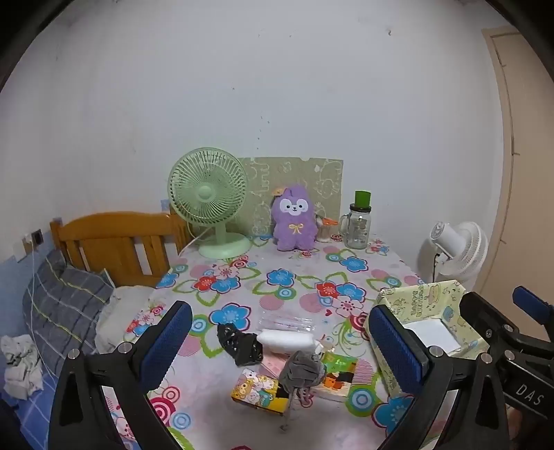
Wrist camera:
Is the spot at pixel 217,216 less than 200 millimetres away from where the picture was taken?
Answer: no
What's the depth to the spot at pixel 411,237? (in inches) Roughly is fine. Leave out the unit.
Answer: 32
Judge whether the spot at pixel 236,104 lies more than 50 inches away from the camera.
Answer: no
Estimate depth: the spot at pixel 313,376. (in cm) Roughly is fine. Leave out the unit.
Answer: 22
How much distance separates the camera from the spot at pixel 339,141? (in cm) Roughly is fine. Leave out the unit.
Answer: 67
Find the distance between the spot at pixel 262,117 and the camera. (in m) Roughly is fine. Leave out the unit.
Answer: 0.63
